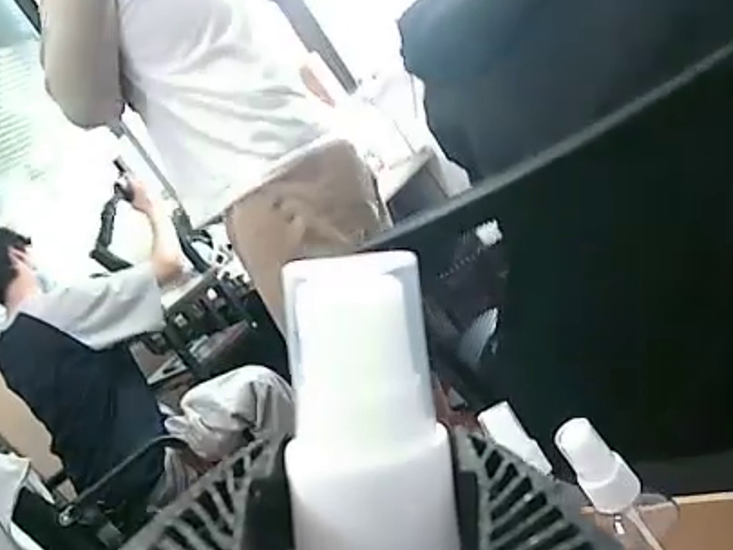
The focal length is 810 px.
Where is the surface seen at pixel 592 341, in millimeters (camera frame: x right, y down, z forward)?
(189, 55, 670)

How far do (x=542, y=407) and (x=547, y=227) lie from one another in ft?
0.64

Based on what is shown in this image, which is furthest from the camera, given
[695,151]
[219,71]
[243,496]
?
[219,71]

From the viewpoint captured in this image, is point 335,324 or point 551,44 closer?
point 335,324

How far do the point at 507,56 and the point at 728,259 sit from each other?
0.793 ft

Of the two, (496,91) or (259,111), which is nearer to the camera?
(496,91)

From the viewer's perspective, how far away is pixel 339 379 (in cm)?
12.0

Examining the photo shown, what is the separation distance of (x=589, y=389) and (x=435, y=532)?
0.61 meters

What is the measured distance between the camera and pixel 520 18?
65.6 centimetres

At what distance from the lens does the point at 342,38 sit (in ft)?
8.69

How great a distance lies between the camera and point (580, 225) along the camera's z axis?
60.7 cm

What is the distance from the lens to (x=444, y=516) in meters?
0.12

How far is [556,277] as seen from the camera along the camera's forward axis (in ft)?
2.11

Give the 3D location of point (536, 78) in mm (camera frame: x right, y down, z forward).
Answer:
(139, -160, 670)

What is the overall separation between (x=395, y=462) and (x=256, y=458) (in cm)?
2.2

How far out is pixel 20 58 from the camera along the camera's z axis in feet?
11.66

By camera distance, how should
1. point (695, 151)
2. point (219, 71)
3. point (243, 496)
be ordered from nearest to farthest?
point (243, 496) < point (695, 151) < point (219, 71)

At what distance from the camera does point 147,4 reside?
111.5cm

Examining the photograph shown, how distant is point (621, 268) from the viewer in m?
0.62

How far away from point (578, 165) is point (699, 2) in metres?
0.14

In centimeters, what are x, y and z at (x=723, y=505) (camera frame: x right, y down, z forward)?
(17.1, 11.0, 37.6)

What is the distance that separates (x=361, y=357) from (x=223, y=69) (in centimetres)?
109.1
